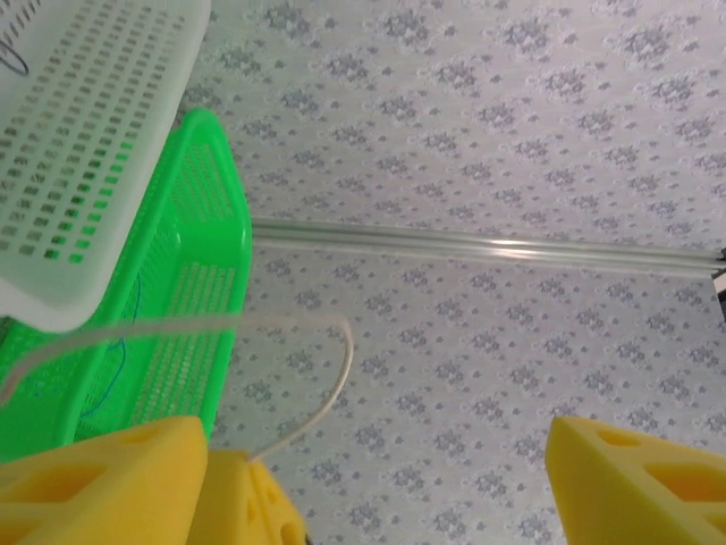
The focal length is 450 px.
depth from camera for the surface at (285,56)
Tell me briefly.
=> 520 mm or so.
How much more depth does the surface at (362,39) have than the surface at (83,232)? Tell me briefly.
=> About 210 mm.
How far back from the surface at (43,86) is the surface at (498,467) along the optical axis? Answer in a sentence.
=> My estimate is 391 mm.
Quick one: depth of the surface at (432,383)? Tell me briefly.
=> Estimated at 765 mm.
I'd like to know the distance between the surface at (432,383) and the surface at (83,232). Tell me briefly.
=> Straight line: 604 mm.
